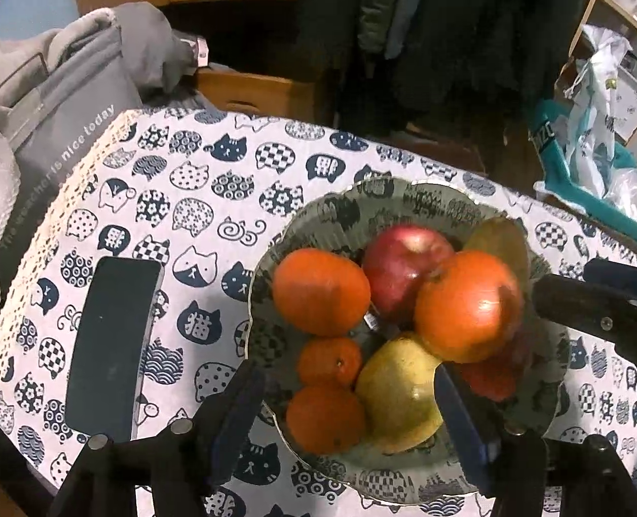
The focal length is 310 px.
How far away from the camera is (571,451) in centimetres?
5.2

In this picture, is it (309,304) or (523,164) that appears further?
(523,164)

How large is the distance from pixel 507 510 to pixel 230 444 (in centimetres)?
7.4

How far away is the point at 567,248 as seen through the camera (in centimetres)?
26.0

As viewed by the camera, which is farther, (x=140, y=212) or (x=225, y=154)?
(x=225, y=154)

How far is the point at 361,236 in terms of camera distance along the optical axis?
10.93 inches

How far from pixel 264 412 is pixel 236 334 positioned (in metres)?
0.07

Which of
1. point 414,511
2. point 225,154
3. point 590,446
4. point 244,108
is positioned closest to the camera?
point 590,446

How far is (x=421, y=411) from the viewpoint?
15.3 cm

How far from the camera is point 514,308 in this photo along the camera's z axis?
0.13 metres

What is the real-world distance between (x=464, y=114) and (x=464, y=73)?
0.13 metres

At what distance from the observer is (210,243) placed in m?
0.27

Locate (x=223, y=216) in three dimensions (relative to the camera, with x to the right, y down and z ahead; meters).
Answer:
(-0.089, -0.040, 0.281)

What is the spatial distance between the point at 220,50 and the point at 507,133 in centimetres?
76.1

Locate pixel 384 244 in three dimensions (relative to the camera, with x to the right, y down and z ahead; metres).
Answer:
(0.046, -0.010, 0.214)

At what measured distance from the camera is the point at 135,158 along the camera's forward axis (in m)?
0.29

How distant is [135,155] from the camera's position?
0.30 meters

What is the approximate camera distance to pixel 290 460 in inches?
7.41

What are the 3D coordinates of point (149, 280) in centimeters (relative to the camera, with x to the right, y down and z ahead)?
(-14.8, 1.6, 24.2)

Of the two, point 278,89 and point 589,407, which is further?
point 278,89

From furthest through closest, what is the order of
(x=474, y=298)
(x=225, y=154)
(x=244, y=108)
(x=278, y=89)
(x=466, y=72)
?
(x=244, y=108) → (x=278, y=89) → (x=466, y=72) → (x=225, y=154) → (x=474, y=298)

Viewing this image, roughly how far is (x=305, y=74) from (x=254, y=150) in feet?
1.46

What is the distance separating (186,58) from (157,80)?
3.97 inches
